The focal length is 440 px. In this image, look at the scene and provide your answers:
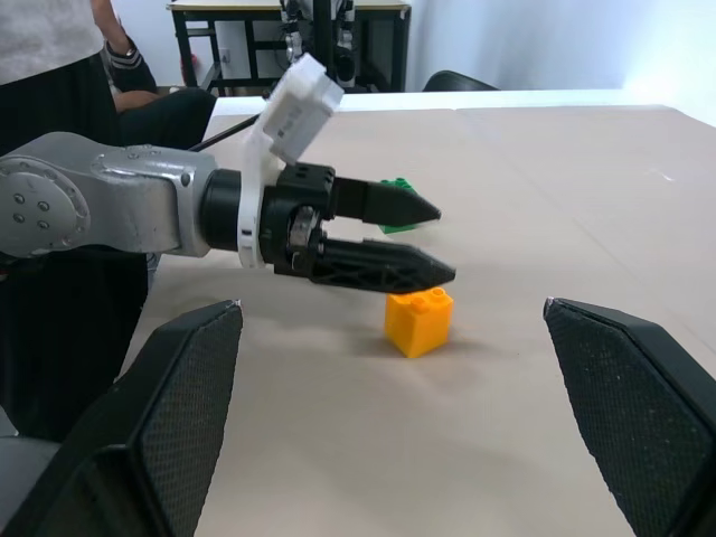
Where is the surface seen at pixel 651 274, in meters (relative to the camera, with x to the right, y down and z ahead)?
(0.247, 0.005, 0.360)

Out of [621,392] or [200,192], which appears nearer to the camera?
[621,392]

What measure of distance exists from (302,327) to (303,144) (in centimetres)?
12.8

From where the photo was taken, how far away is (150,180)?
22.4 centimetres

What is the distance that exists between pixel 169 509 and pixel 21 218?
22.9 cm

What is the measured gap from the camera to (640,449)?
7.0 centimetres

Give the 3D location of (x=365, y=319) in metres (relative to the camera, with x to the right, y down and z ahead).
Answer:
(0.009, 0.036, 0.306)

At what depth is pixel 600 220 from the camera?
432mm

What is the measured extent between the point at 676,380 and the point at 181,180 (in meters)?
0.224

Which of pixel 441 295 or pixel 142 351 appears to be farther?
pixel 441 295

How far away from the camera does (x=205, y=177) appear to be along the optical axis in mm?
239

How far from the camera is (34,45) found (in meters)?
0.538

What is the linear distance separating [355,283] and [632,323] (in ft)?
0.553

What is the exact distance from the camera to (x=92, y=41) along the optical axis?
0.636m

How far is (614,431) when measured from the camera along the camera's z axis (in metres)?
0.076

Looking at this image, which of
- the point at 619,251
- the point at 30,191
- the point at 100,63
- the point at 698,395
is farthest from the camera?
the point at 100,63

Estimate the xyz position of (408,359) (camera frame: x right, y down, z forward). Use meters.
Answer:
(0.036, 0.058, 0.278)

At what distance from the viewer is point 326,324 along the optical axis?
0.991 ft

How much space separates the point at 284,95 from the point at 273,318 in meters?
0.156

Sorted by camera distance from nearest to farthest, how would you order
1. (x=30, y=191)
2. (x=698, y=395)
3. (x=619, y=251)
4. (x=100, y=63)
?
(x=698, y=395) → (x=30, y=191) → (x=619, y=251) → (x=100, y=63)

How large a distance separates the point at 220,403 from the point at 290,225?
0.157 meters

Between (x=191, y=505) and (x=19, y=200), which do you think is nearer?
(x=191, y=505)

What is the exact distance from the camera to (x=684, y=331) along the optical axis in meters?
0.305
